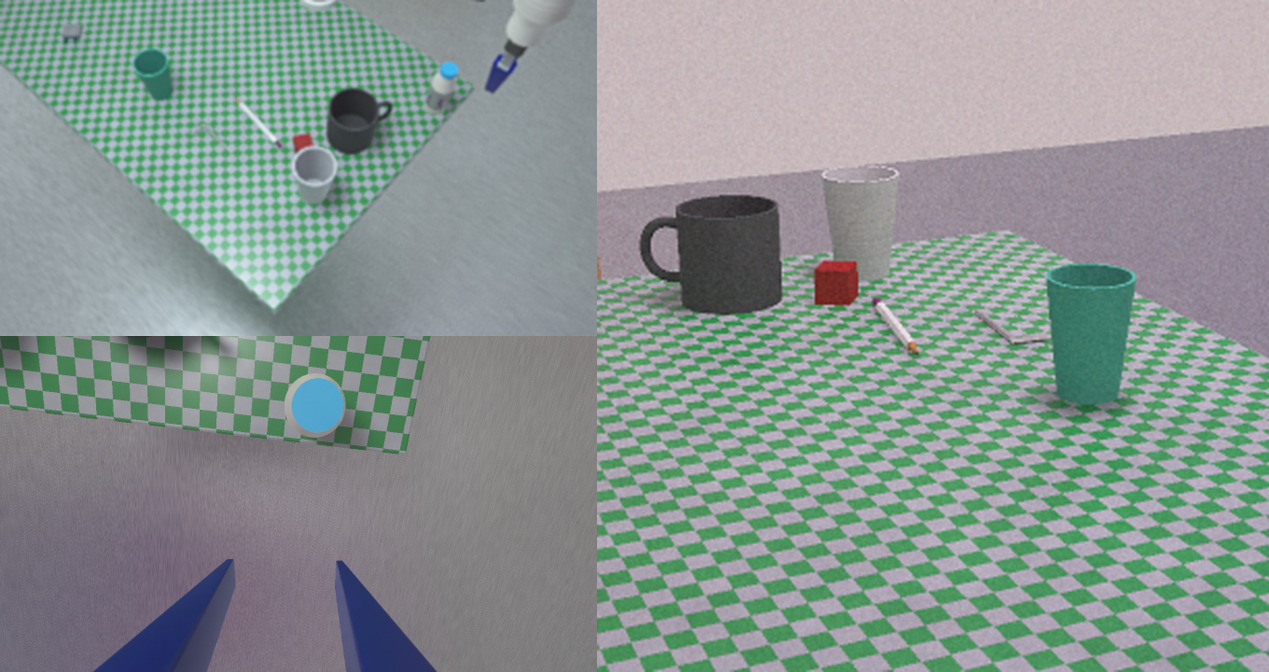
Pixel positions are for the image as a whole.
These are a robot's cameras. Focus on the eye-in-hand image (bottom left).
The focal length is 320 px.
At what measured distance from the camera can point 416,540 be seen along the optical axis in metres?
1.261

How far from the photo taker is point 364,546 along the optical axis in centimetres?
127.1

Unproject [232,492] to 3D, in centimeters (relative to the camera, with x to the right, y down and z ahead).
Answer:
(-25.1, -4.1, 121.1)

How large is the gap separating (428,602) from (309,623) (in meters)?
0.515

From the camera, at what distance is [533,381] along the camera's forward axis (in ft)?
3.576

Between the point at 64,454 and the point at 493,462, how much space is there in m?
1.583

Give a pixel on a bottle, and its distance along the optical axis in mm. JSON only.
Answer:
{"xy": [314, 406], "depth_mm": 183}

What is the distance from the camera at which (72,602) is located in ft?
4.448

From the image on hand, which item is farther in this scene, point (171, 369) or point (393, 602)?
point (393, 602)

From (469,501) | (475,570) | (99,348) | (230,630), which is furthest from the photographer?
(230,630)

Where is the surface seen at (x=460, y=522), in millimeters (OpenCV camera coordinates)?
(631, 75, 1240)

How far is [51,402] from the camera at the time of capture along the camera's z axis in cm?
29.6

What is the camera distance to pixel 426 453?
3.813ft

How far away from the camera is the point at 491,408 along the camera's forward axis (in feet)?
3.663

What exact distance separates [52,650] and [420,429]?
5.970 ft

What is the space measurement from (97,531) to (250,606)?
685 millimetres

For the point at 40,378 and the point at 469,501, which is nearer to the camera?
the point at 40,378

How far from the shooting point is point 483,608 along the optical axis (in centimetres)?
135.0
